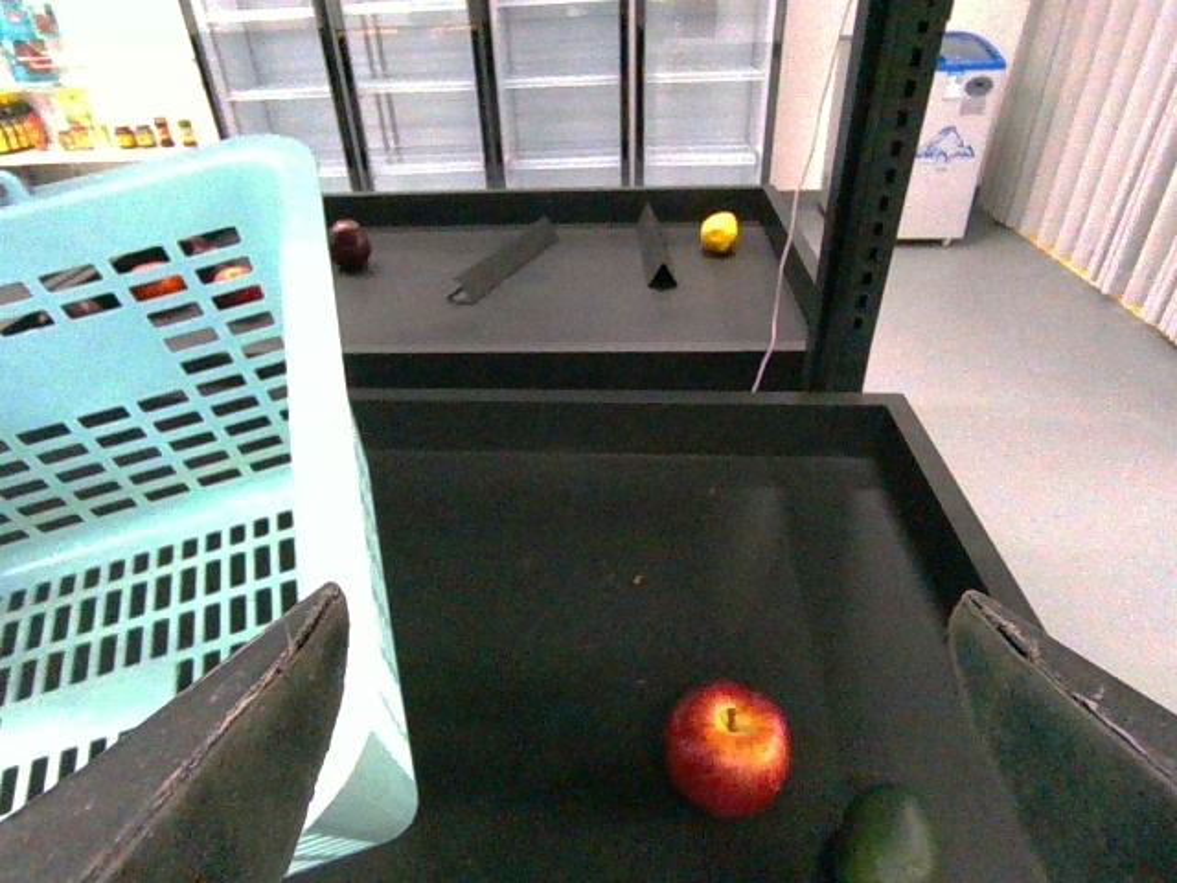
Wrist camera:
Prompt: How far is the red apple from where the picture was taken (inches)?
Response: 18.4

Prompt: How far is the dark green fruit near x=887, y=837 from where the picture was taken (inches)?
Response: 16.8

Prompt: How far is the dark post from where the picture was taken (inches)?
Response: 27.1

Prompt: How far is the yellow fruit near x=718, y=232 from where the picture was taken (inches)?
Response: 53.1

